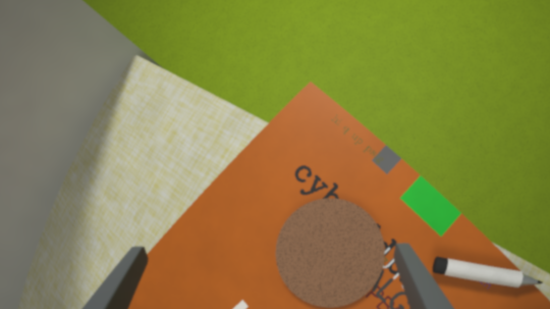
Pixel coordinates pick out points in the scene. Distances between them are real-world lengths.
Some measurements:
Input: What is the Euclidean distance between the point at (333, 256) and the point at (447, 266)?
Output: 95 millimetres
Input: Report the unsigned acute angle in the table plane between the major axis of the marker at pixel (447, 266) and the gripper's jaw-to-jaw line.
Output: 17°
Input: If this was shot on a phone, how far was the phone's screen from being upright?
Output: 66°
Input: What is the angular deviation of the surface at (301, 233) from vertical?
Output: 90°
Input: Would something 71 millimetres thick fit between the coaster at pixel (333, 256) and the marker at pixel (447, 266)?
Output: no
